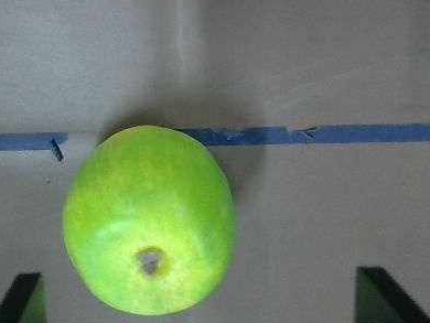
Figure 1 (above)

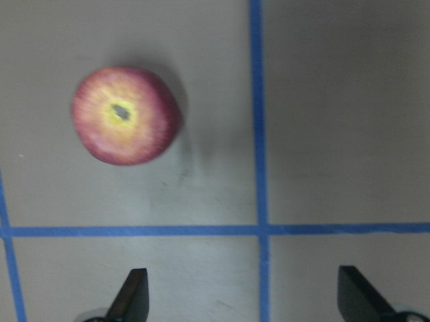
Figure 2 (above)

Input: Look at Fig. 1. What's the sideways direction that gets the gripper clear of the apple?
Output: right
